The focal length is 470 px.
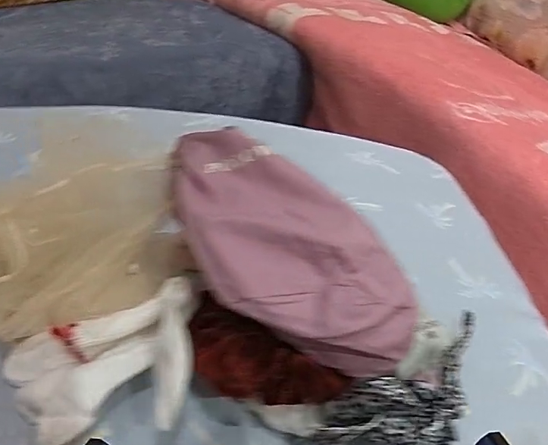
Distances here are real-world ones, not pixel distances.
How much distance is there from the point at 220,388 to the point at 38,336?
0.308 ft

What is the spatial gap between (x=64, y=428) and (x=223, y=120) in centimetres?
34.6

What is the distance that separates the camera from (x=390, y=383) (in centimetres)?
19.6

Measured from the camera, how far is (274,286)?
17.8 centimetres

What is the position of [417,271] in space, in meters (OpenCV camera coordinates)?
(0.107, 0.034, 0.335)

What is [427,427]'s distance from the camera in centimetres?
19.9

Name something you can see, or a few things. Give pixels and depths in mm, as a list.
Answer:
- black-and-white scrap (392, 428): 189 mm
- white rag (104, 368): 193 mm
- grey-blue cushion (74, 57): 568 mm
- mauve pouch (286, 246): 187 mm
- dark red scrap (256, 368): 193 mm

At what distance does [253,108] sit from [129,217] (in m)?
0.556

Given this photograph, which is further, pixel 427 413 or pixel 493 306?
pixel 493 306

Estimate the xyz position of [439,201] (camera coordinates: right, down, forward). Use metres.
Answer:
(0.159, -0.024, 0.433)

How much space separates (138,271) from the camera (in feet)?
0.709

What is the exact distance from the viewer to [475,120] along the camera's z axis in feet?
1.755

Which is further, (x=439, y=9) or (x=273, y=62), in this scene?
(x=439, y=9)

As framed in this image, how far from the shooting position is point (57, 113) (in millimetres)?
422

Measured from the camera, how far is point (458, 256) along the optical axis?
0.364m

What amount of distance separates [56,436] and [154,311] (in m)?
0.073

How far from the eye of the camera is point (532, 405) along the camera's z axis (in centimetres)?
25.5
